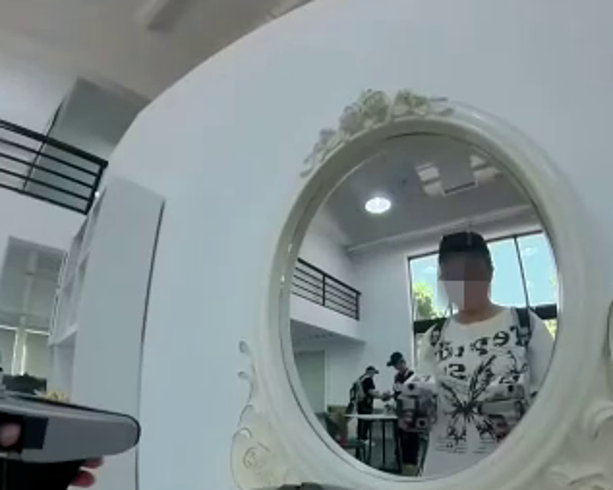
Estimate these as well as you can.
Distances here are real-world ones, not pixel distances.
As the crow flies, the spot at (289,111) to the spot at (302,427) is seventy-seven centimetres.
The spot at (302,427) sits forty-one centimetres from the camera.
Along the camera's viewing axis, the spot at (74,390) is seventy-four centimetres out.
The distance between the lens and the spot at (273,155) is seventy-seven centimetres.
